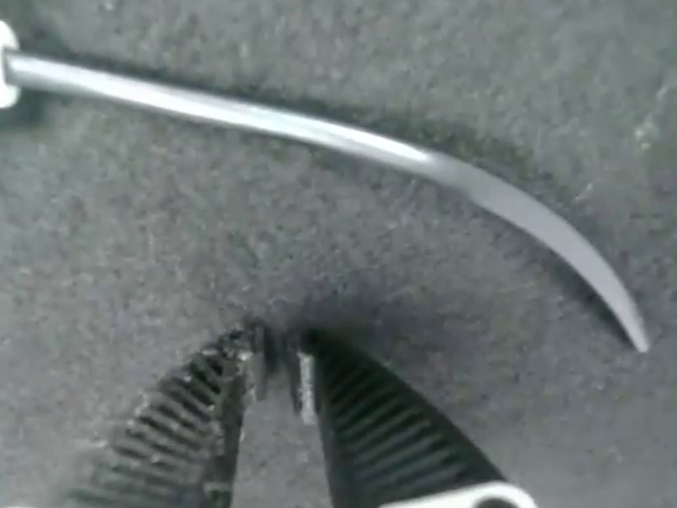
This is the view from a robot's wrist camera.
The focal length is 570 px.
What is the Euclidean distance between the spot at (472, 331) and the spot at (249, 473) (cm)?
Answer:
about 7.2 cm
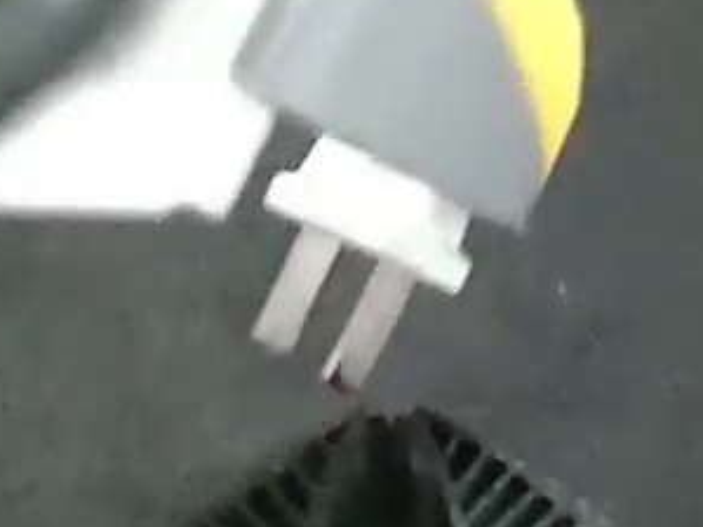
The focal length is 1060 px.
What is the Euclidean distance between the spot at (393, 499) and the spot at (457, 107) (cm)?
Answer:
about 6.6 cm
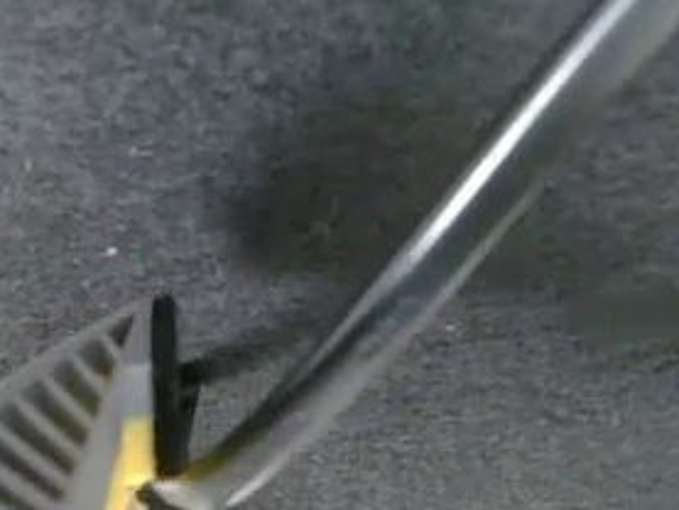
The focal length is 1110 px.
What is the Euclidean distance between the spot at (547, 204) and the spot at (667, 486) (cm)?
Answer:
about 6.6 cm
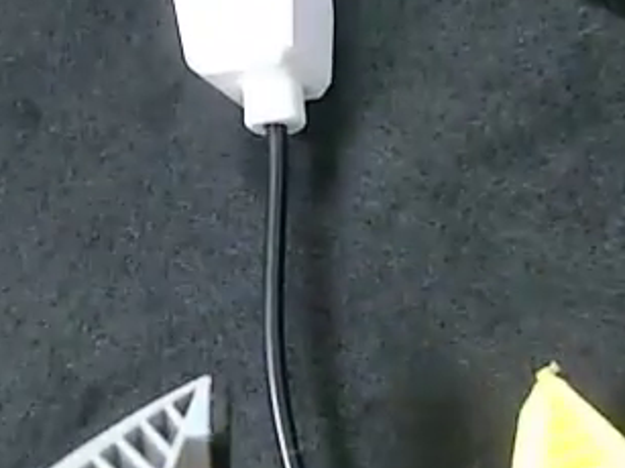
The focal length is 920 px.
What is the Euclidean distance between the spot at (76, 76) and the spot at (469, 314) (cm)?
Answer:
about 9.1 cm
